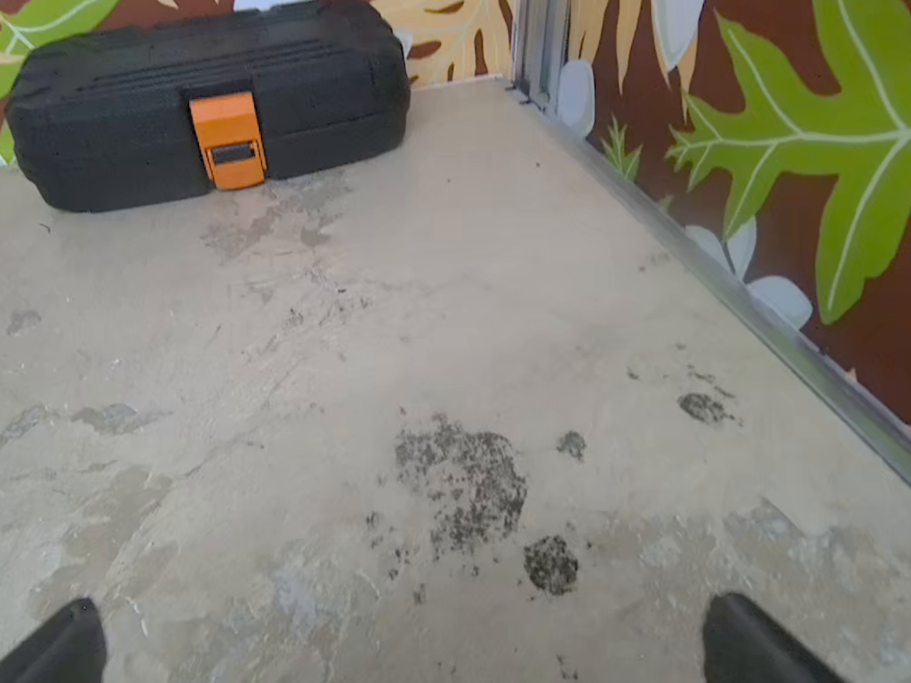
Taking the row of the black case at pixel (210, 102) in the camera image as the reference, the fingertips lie below it.
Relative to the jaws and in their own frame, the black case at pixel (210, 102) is 117 mm to the left, 18 mm up and 305 mm forward.
